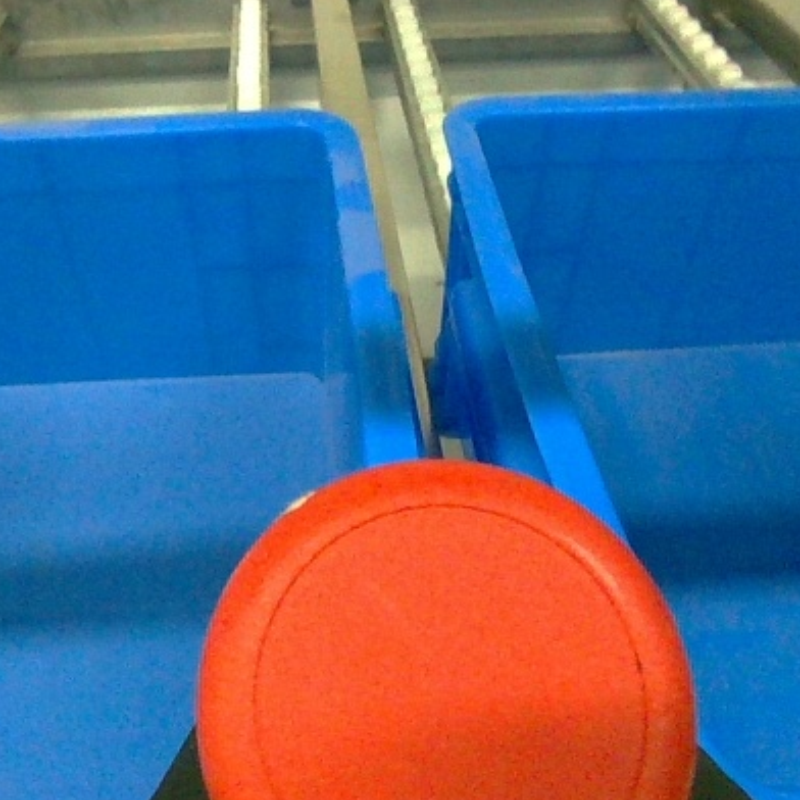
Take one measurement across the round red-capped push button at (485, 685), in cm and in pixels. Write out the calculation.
True span ≈ 3.8 cm
Endpoints: (198, 685), (692, 685)
Span in the image = 692 - 198 = 494 px
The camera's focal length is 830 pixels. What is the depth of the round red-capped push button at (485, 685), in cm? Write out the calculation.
Distance = focal length × true span / span in the image = 830 × 3.8 / 494 = 6.4 cm
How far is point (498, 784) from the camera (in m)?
0.06
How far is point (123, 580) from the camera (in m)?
0.40
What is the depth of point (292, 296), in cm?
43.2
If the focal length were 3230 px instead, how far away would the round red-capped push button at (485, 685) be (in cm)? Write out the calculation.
Distance = focal length × true span / span in the image = 3230 × 3.8 / 494 = 24.8 cm
